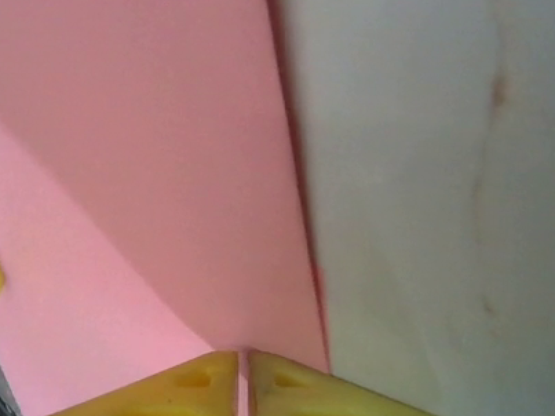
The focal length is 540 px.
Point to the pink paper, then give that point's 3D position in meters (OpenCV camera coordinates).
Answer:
(76,59), at (-0.032, -0.023, 0.082)

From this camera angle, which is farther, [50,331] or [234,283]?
[50,331]

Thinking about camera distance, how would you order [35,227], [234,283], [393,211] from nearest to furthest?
[393,211] < [234,283] < [35,227]

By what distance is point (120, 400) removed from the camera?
7.3 centimetres

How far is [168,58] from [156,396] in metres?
0.05

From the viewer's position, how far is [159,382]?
0.08 meters

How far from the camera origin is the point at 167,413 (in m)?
0.07

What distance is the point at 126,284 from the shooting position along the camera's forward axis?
4.10 inches

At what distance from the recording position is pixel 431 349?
0.07 metres

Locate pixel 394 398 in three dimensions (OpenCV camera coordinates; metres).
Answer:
(0.016, 0.025, 0.075)

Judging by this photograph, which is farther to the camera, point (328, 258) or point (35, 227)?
point (35, 227)

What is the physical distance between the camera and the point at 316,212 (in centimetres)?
7.0

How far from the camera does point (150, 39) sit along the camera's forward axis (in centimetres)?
7.2

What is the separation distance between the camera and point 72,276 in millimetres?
114

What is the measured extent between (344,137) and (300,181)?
10 mm

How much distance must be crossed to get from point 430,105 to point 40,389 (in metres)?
0.14

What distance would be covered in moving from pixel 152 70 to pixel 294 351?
0.05 meters

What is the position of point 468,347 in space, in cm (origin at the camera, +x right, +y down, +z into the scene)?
(2.1, 1.6, 6.3)
